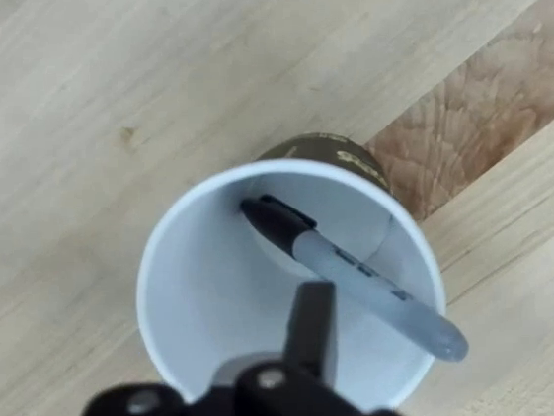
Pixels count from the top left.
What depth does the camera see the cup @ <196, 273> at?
about 0.247 metres
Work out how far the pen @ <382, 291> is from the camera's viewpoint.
about 0.212 metres
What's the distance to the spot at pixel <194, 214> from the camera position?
about 0.231 metres
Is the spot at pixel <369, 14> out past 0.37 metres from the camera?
no
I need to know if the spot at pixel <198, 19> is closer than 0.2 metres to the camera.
no
